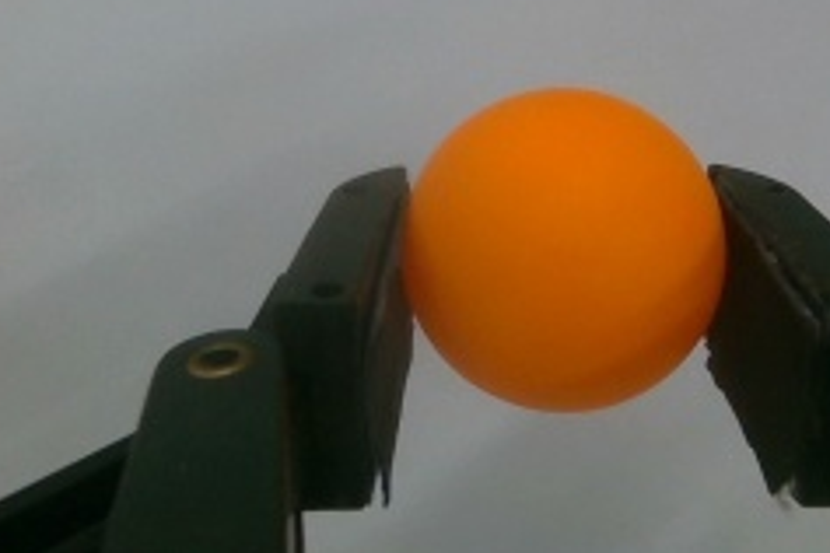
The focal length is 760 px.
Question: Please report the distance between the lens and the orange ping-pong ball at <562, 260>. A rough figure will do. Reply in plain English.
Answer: Looking through the camera, the orange ping-pong ball at <562, 260> is about 7 centimeters away.

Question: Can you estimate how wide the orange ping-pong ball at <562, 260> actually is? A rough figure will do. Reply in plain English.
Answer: The width across the orange ping-pong ball at <562, 260> works out to 3 centimeters.

